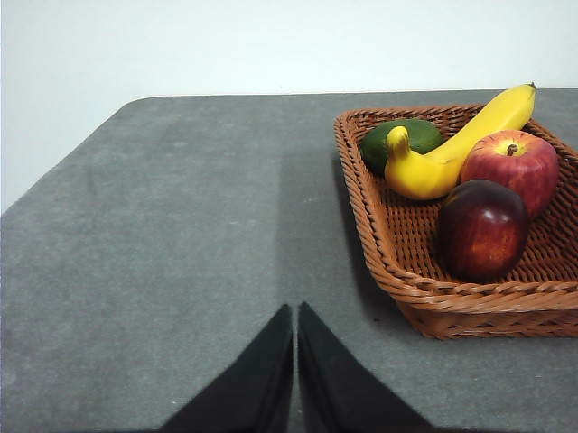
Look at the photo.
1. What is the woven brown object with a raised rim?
It is a wicker basket.
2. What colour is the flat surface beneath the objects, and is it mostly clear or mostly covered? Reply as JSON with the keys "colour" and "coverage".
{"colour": "grey", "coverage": "mostly clear"}
3. Is the brown wicker basket at (383, 261) nearer the camera than the green fruit at (423, 133), or is it the reverse? Answer in JSON.
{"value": "brown wicker basket"}
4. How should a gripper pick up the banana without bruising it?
Grip it gently around the middle with light, even pressure.
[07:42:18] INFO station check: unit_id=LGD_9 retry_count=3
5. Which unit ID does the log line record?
The log line records the unit ID LGD_9.
6. depth from camera for the plum at (483, 227)
I need it in mm. Answer in JSON.
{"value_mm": 259}
